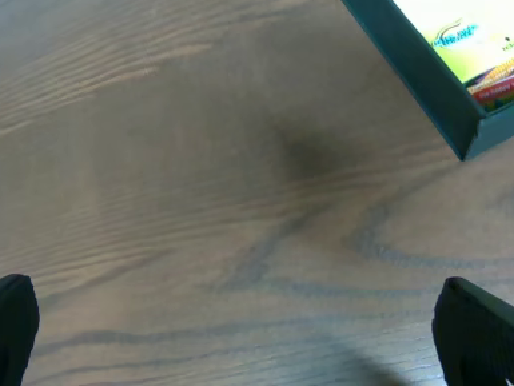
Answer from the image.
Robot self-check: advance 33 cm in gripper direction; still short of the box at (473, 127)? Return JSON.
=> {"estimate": false}
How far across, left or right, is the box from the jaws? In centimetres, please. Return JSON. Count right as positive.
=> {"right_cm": 15.1}
